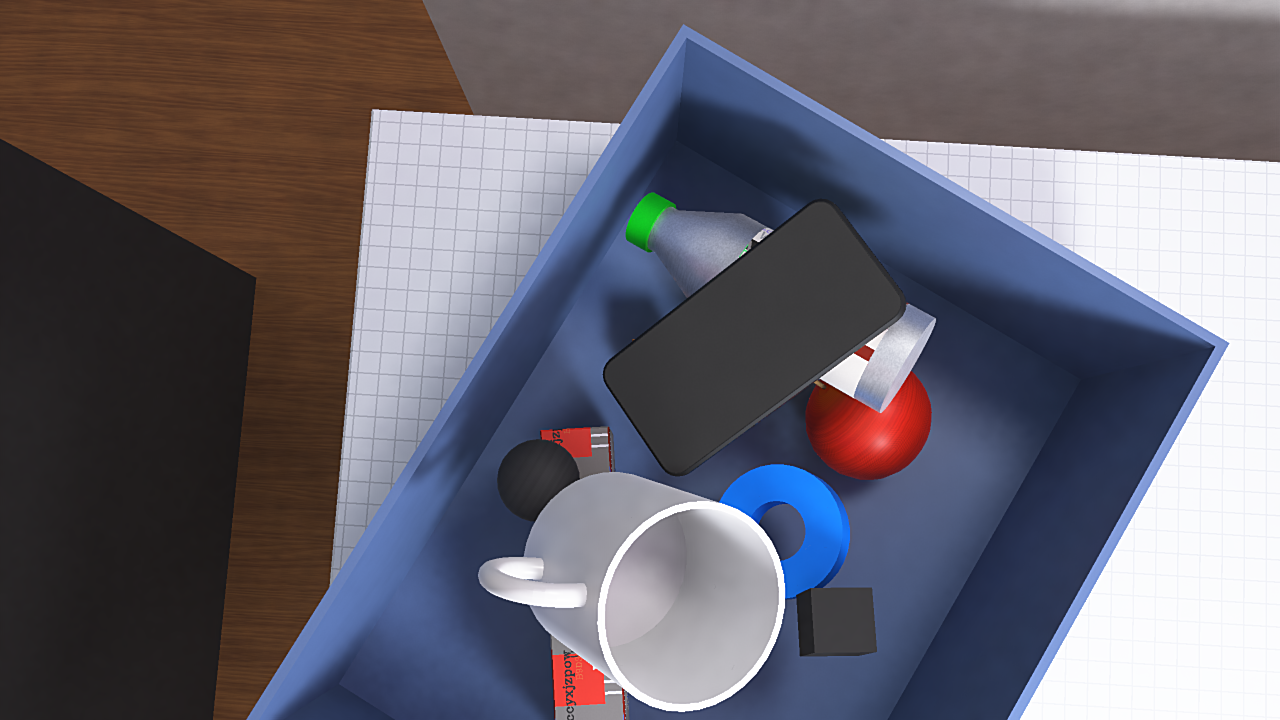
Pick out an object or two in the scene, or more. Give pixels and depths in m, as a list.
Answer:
- phone (753, 337): 0.572 m

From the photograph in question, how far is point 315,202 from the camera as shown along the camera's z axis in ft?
4.910

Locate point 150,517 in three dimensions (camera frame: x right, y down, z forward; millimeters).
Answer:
(-513, 165, 1208)

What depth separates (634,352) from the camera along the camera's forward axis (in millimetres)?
593

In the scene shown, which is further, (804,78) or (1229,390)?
(804,78)

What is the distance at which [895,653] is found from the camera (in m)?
0.690

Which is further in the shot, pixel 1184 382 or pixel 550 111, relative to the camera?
pixel 550 111

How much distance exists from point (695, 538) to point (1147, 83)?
0.663m

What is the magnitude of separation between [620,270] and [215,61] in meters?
1.027

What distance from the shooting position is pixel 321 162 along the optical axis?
150.2cm

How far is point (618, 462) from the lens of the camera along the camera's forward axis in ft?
2.305

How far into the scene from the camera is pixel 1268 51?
0.907 meters

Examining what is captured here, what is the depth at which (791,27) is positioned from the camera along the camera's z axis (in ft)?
3.010

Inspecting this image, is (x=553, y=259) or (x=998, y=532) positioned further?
(x=998, y=532)

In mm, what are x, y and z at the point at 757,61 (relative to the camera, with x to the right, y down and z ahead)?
(101, -257, 994)

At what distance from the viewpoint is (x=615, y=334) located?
0.711 metres

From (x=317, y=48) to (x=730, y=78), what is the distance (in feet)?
3.570

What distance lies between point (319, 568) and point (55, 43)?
77.6cm
